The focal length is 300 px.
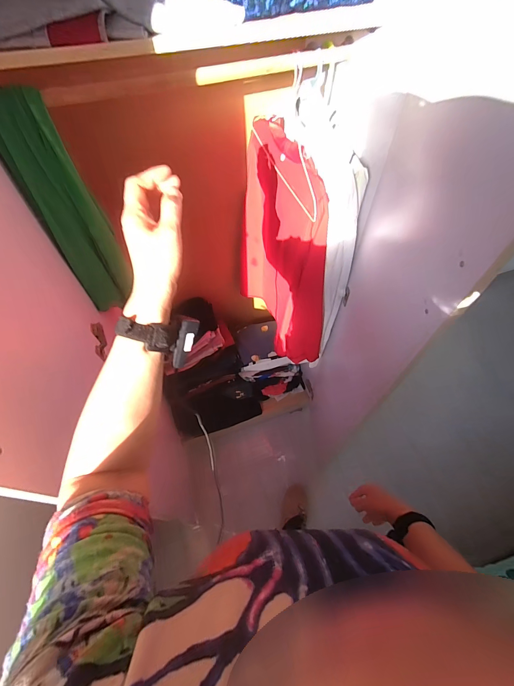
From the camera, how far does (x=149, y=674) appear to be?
167 mm

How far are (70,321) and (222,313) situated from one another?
752 millimetres

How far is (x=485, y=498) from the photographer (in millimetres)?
1454

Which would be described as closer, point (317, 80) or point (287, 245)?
point (317, 80)

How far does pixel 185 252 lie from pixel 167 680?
3.728ft

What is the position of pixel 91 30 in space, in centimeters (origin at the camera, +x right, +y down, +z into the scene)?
(-21.8, -41.1, 39.0)

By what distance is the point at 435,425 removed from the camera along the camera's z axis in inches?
61.87

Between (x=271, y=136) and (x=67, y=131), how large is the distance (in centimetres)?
52.2

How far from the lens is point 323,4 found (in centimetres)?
46.8

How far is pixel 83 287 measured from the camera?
0.738 meters

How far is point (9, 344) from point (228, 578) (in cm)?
53.9

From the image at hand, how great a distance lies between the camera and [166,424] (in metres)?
1.356

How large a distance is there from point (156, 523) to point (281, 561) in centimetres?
120.0

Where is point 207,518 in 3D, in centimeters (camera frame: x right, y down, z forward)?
(-23.3, 81.8, 138.5)

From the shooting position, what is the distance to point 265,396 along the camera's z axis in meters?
1.545

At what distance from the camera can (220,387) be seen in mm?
1434

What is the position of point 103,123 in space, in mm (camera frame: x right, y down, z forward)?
(-406, -582, 784)

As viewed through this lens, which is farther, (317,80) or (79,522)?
(317,80)

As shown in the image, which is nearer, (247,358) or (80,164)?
(80,164)

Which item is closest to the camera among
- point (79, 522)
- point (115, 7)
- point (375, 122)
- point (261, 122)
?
point (79, 522)

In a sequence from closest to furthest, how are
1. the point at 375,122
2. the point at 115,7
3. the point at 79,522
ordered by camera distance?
the point at 79,522, the point at 115,7, the point at 375,122

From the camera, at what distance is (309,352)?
1030 millimetres

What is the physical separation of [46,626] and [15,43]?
619 mm
